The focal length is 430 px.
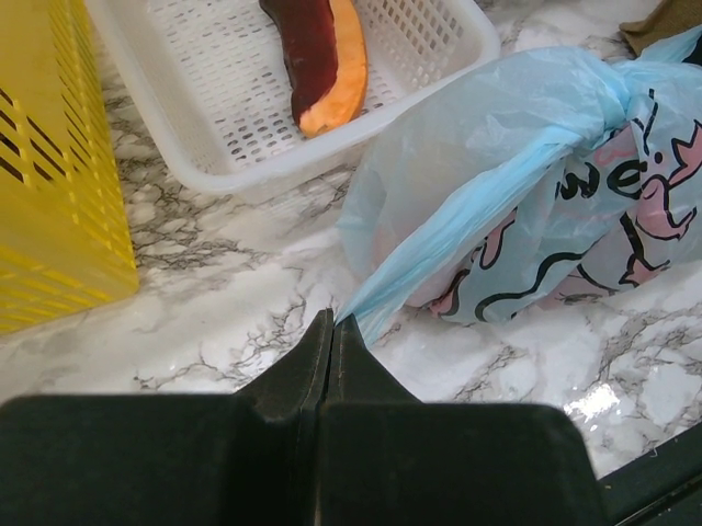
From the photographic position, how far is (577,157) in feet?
0.682

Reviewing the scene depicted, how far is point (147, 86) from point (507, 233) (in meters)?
0.268

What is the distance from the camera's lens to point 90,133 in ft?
1.101

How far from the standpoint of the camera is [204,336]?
35.3 cm

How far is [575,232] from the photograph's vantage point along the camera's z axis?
0.237 meters

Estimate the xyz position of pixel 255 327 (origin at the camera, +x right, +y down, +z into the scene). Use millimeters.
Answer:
(-82, 49, 356)

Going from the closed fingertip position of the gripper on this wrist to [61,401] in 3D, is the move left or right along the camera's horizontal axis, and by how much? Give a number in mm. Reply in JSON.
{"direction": "left", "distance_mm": 17}

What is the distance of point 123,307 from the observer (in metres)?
0.359

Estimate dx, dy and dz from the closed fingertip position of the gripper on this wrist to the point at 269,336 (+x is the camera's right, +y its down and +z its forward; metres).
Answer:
(-0.063, 0.038, 0.205)

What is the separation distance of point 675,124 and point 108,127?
0.433m

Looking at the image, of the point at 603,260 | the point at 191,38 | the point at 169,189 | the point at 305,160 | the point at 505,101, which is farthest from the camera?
the point at 191,38

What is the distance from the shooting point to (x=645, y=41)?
445 millimetres

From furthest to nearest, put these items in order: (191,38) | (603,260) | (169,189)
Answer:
(191,38), (169,189), (603,260)

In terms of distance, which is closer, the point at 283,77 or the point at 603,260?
the point at 603,260

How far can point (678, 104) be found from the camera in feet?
0.646

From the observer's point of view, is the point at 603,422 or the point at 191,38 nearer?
the point at 603,422

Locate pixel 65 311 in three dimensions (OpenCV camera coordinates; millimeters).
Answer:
(-231, 35, 340)

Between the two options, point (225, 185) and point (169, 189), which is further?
point (169, 189)

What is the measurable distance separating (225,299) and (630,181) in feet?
0.976

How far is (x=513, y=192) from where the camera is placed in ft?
0.561

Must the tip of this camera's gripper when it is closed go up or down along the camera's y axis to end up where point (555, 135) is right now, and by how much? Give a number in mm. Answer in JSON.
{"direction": "up", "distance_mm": 76}

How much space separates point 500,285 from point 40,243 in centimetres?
26.3

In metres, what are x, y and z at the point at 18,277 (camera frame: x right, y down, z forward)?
(-0.200, 0.006, 0.253)

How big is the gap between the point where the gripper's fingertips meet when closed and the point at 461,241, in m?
0.057

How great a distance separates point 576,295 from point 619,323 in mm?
105

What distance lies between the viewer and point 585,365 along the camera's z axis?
35.3 cm

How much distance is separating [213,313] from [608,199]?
0.967 ft
